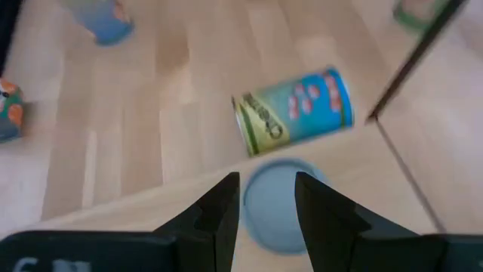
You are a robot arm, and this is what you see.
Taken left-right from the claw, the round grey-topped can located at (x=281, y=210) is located 0.016 meters right.
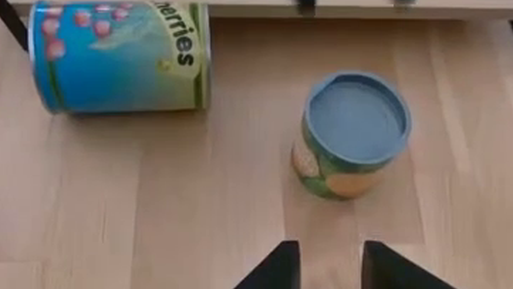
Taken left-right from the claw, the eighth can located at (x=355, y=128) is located 0.026 meters right.
